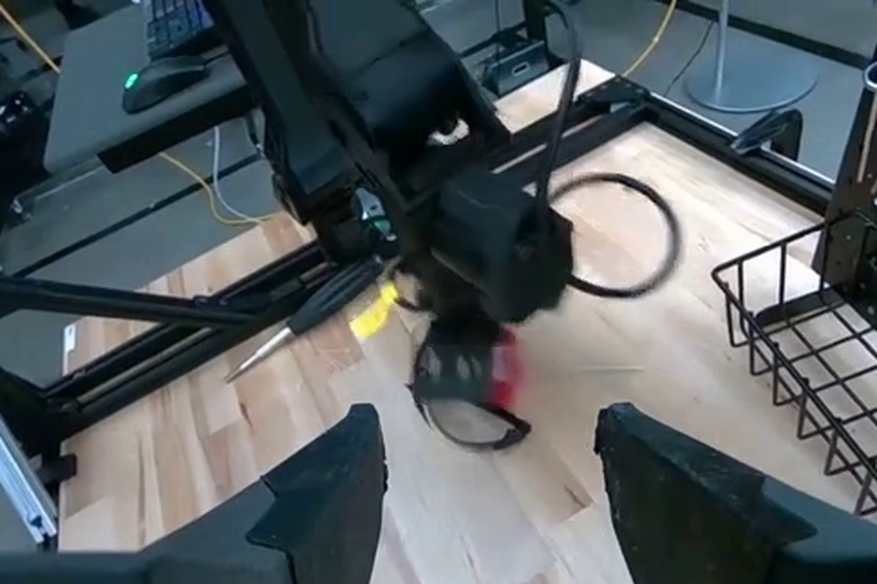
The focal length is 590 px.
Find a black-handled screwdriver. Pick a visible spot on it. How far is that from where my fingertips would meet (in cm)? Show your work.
Where the fingertips would meet: at (496, 427), depth ≈ 10.9 cm
Black-handled screwdriver: at (346, 286), depth ≈ 59.8 cm
Forward = object depth - fingertip depth = 59.8 - 10.9 = 48.9 cm
Right of the fingertips ≈ -10.6 cm
Down from the fingertips ≈ -6.0 cm
Distance = √(forward² + right² + down²) = √(48.9² + (-10.6)² + (-6.0)²) = 50.4 cm
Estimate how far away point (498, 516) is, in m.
0.416
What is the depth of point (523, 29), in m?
2.560
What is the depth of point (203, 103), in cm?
78.5
